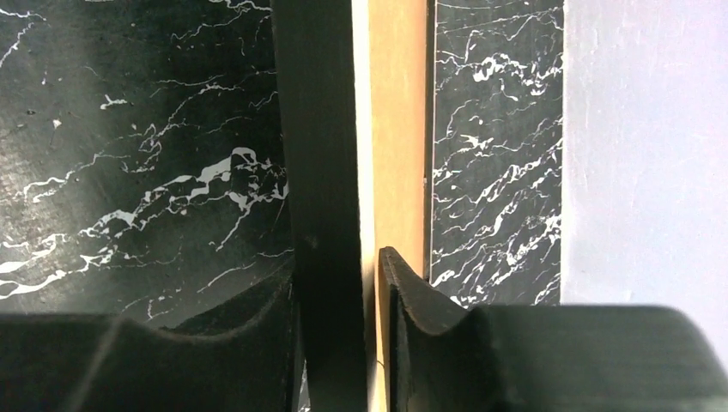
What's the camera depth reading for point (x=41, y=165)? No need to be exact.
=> About 24 cm
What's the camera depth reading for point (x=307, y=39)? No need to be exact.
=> About 9 cm
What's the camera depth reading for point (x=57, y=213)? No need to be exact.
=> About 25 cm
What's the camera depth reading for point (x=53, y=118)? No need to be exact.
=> About 24 cm
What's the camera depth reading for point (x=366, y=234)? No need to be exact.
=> About 10 cm
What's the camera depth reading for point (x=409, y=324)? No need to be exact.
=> About 7 cm
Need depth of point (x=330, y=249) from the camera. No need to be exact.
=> About 11 cm
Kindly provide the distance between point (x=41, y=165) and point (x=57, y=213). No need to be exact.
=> About 3 cm
